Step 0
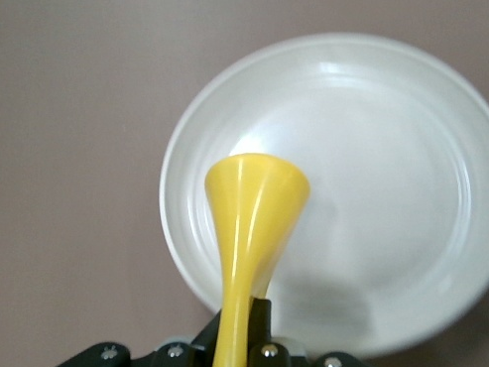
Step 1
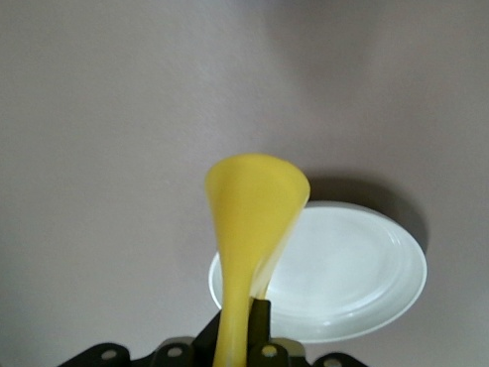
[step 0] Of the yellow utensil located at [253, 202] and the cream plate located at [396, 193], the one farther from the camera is the cream plate.
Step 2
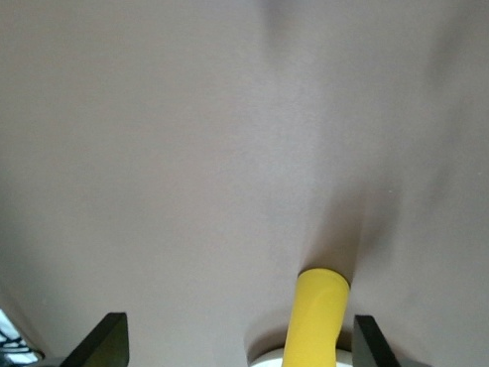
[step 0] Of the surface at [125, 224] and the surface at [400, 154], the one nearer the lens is the surface at [400, 154].
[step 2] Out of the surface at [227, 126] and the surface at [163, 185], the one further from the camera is the surface at [163, 185].
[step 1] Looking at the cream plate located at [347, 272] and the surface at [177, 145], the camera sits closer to the surface at [177, 145].
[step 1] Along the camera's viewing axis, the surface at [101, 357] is 11.5 centimeters out.
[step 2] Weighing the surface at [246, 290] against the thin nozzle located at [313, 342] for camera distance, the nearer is the thin nozzle located at [313, 342].
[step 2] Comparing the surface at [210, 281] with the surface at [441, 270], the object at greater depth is the surface at [210, 281].
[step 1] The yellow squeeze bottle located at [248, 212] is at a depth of 14.4 centimeters.
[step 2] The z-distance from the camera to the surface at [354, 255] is 29.6 centimeters.
